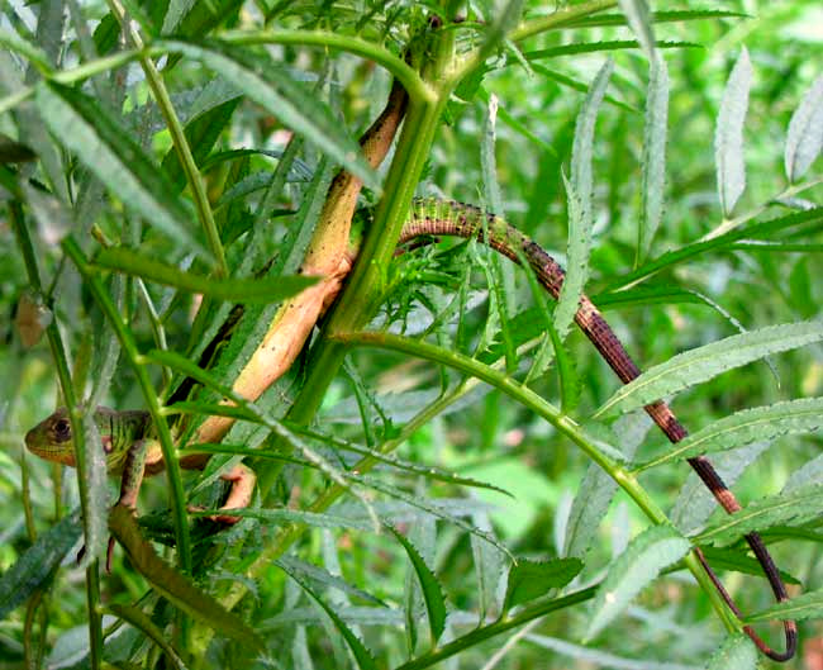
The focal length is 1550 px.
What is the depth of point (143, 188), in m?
0.32
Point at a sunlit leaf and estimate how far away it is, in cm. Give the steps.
Position in the image: (580, 204)
Edges: (562, 338), (608, 60)
Apparent size = sqrt((608 - 562)^2 + (338 - 60)^2) = 282 px
True size ≈ 7.5 cm
Depth = focal length * true size / apparent size = 1550 * 7.5 / 282 = 41.2 cm
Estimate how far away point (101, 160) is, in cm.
31.9
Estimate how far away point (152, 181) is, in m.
0.32
